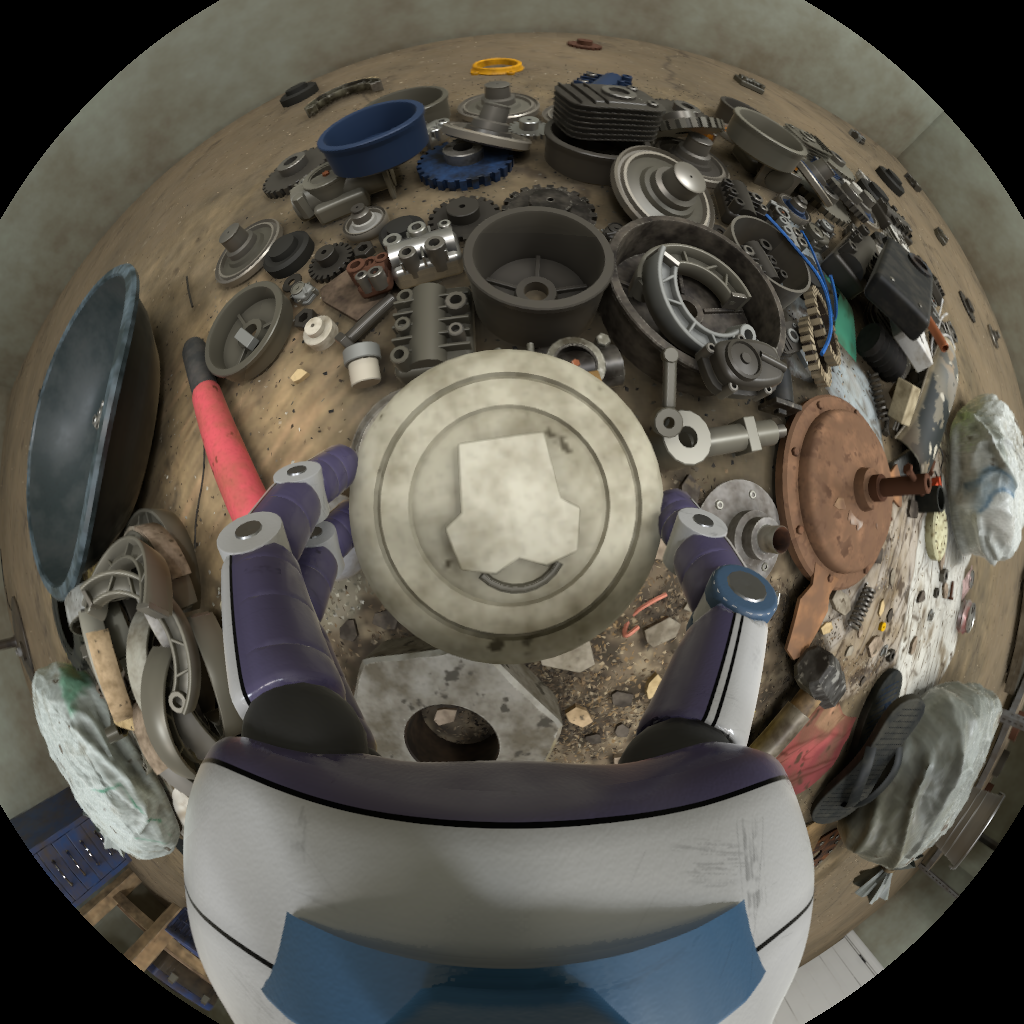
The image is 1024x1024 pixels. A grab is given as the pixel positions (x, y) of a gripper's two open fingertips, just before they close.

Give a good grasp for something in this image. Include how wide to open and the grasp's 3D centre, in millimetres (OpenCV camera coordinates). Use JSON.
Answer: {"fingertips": [[345, 396], [396, 344]], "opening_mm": 58, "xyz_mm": [-111, -112, 249]}

